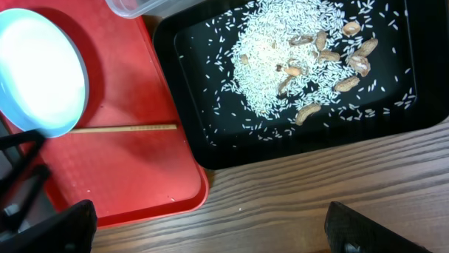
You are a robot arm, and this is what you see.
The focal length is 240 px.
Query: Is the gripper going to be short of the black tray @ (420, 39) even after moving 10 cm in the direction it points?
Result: Yes
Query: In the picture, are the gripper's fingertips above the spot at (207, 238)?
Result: Yes
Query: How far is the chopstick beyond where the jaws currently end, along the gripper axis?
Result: 24.5 cm
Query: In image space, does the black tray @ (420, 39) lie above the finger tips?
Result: Yes
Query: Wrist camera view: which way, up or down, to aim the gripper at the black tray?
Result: Up
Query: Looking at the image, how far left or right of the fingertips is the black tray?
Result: Right by 20.7 cm
